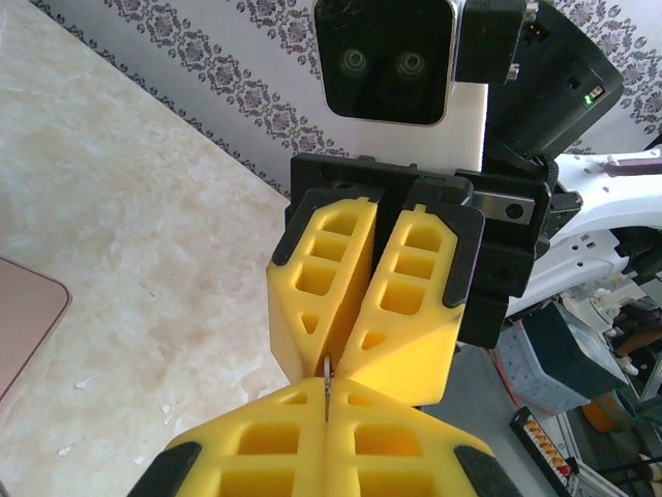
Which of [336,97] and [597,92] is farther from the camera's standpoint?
[597,92]

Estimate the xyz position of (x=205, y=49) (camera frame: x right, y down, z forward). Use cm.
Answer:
(-19.5, -33.3, 66.4)

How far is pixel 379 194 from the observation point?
14.7 cm

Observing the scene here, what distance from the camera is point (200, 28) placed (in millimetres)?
648

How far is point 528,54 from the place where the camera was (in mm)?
182

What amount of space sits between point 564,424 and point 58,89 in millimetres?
1070

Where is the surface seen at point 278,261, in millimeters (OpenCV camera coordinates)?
(-14, 3, 123)

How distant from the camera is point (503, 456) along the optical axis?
63.7 centimetres

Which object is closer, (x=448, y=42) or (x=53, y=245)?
(x=448, y=42)

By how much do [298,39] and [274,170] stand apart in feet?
0.744

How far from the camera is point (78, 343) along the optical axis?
0.352 metres

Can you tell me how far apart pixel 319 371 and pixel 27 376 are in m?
0.319

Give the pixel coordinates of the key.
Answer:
[328, 375]

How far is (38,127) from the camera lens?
1.531ft

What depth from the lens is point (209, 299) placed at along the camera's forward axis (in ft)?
1.539

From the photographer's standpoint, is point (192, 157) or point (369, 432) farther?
point (192, 157)

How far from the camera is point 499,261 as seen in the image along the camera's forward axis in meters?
0.154

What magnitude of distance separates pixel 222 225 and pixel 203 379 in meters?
0.229
